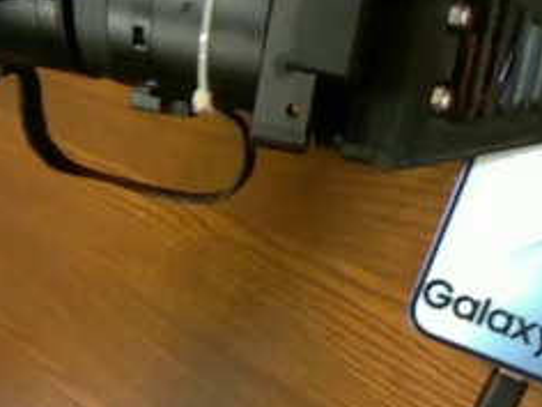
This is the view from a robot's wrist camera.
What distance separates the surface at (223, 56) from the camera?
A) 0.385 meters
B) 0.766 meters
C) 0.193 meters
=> C) 0.193 meters
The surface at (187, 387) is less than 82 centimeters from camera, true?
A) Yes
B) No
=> A) Yes
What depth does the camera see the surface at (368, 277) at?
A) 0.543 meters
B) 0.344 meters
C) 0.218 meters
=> B) 0.344 meters
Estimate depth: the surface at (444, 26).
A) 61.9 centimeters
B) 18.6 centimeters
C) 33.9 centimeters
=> B) 18.6 centimeters
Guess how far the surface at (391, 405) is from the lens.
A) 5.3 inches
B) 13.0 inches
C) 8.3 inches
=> B) 13.0 inches
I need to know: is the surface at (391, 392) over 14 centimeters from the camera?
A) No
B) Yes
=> B) Yes
